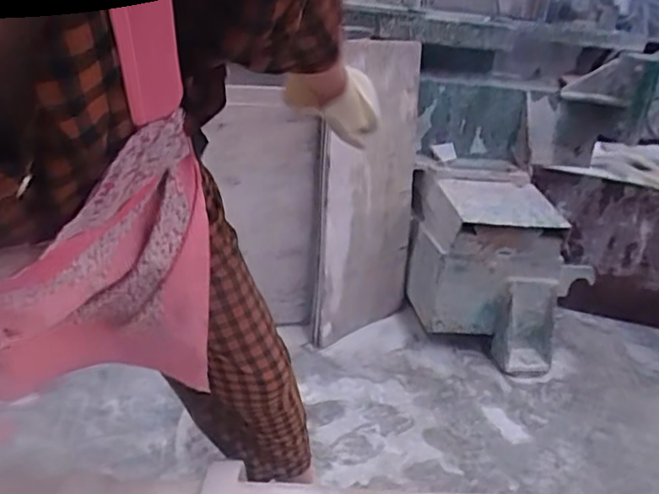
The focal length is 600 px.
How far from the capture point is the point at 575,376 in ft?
4.743

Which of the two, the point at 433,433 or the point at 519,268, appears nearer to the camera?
the point at 433,433

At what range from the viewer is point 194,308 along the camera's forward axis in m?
0.629

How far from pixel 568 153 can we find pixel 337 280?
0.739 meters

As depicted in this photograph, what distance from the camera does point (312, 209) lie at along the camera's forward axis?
4.540ft

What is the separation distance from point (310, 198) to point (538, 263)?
55.2 centimetres

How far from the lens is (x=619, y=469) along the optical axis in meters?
1.184

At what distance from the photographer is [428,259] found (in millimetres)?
1475

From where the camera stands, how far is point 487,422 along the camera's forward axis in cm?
127.6

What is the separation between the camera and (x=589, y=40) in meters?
1.613

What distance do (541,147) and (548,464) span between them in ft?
2.546

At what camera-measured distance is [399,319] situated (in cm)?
159.5

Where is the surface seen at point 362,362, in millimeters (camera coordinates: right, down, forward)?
(77, 272, 1416)

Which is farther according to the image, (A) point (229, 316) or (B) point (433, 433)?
(B) point (433, 433)

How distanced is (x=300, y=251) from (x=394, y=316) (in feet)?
1.141

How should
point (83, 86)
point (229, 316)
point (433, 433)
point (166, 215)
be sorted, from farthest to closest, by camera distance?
1. point (433, 433)
2. point (229, 316)
3. point (166, 215)
4. point (83, 86)

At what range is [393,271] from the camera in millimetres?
1600

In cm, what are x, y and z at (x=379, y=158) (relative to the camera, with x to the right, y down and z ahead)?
(11.6, -20.8, 141.5)

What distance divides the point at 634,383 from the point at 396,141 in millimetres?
836

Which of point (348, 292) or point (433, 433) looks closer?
point (433, 433)

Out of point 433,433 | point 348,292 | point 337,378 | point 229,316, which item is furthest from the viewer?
point 348,292

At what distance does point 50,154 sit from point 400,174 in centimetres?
129.0

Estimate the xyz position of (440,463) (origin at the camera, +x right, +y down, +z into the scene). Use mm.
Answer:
(210, 408, 1140)
